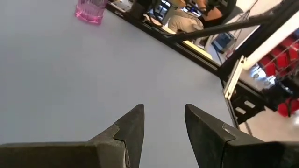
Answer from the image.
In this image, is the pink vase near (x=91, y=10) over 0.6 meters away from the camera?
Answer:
no
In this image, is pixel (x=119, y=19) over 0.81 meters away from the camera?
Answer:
no
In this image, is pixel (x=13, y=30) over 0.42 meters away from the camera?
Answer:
no
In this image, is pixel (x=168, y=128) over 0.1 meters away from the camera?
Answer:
yes
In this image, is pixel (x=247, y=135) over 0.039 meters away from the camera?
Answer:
yes
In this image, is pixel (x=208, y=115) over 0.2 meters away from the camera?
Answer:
no
